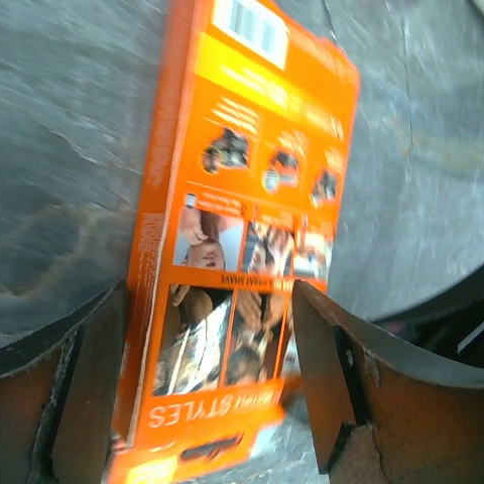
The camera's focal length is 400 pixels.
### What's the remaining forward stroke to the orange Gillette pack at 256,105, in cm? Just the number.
5.8

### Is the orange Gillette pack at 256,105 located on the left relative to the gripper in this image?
Nope.

